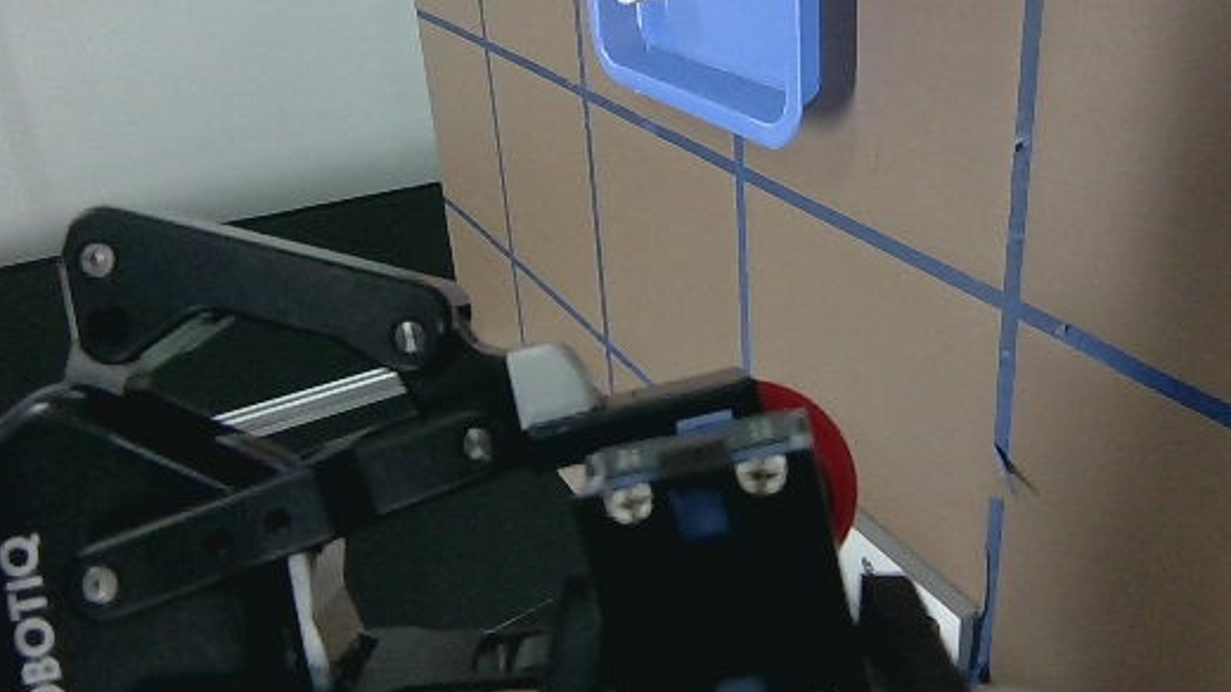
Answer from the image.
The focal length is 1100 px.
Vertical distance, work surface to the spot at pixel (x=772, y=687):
12.0 inches
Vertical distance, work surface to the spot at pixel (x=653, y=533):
12.3 inches
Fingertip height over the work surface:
11.6 inches
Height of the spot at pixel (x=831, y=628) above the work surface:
11.7 inches
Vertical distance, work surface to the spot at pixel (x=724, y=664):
12.2 inches
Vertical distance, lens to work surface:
14.1 inches
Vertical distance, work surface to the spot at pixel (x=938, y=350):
0.0 inches
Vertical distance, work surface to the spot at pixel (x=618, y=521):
12.4 inches
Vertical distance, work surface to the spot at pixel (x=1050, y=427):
0.0 inches
